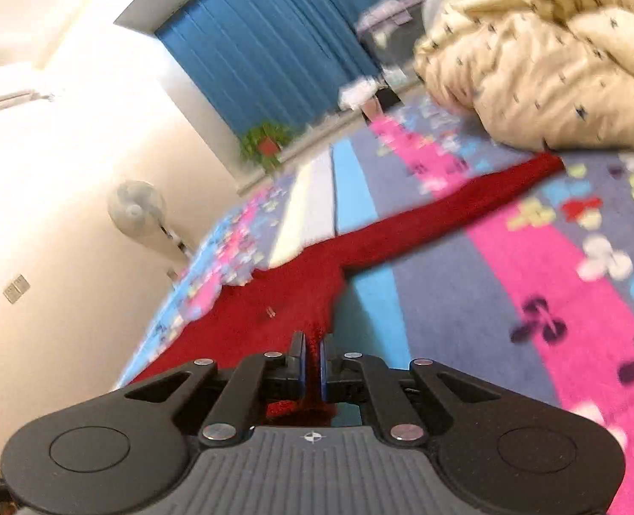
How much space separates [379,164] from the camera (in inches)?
37.55

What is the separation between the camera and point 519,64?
40.2 cm

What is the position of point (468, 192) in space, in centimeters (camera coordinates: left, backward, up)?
(-25.2, -48.3, 10.9)

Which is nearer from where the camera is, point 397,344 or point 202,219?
point 397,344

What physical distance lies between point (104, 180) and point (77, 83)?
916 millimetres

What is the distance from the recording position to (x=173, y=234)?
7.248 feet

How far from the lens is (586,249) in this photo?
27.1 cm

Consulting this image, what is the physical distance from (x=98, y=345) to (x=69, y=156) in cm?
145.1

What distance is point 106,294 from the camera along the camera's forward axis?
1.712 meters

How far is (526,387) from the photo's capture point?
216 millimetres

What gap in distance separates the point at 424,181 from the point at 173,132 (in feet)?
6.583

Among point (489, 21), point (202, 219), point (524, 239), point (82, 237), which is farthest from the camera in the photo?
point (202, 219)

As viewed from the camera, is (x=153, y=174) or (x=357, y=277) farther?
(x=153, y=174)

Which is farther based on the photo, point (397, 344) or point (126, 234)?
point (126, 234)

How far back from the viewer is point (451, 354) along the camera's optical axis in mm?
298

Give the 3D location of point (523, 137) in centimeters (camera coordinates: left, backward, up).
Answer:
(-38.8, -47.8, 22.9)

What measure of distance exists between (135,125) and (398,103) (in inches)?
74.42

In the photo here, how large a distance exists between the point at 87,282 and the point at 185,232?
0.920 metres

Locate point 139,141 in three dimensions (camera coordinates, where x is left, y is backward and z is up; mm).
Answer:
(1343, -2039, 890)

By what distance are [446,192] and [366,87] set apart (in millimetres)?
1705

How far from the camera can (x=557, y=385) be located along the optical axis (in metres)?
0.197

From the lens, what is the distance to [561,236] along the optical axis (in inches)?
12.35

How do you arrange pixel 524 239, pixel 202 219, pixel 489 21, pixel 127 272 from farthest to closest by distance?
pixel 202 219
pixel 127 272
pixel 489 21
pixel 524 239
